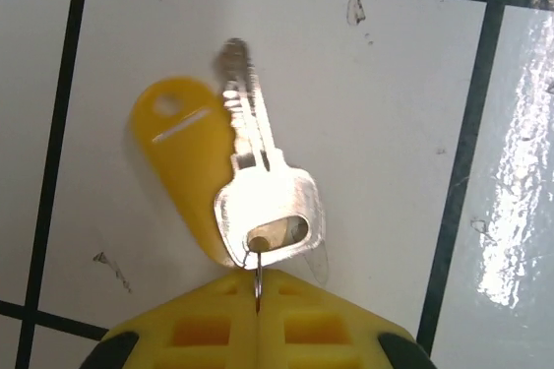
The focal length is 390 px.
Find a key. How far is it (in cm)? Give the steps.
Pixel: (269, 191)
Opposite edges: (226, 83), (284, 259)
Size in pixels = √((284 - 226)² + (259 - 83)²) = 185 px
Real size ≈ 4.5 cm
Distance = focal length · real size / size in pixels = 390 · 4.5 / 185 = 9.5 cm
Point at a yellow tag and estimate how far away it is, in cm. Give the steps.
Pixel: (183, 132)
Opposite edges: (167, 190), (232, 152)
Size in pixels = √((232 - 167)² + (190 - 152)²) = 75 px
Real size ≈ 1.9 cm
Distance = focal length · real size / size in pixels = 390 · 1.9 / 75 = 9.9 cm
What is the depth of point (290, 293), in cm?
8.0
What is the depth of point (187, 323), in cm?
7.1
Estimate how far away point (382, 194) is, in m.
0.091
